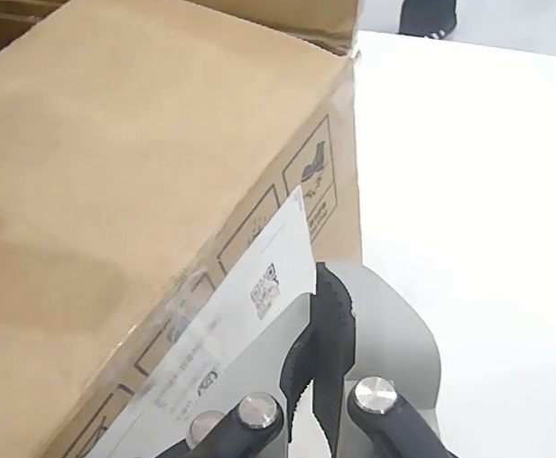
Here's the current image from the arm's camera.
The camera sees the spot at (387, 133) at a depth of 15.0 inches.
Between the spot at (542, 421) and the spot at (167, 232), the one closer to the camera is the spot at (167, 232).
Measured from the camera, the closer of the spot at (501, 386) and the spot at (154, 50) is the spot at (154, 50).
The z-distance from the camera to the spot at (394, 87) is 16.5 inches.
